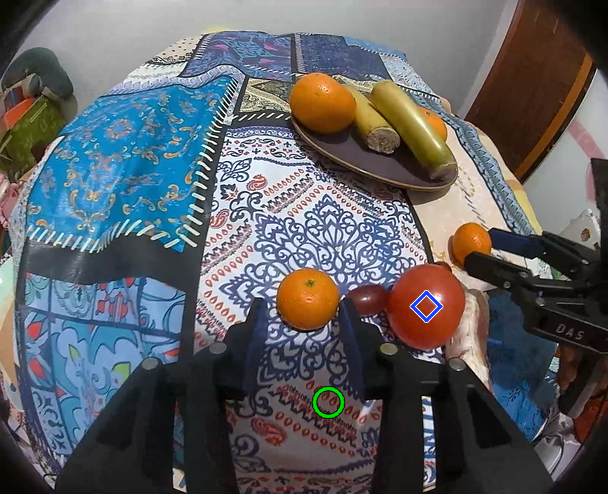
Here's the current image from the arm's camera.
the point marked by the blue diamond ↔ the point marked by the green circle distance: 7.1cm.
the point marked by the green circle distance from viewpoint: 10.1cm.
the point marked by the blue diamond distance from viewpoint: 10.6cm.
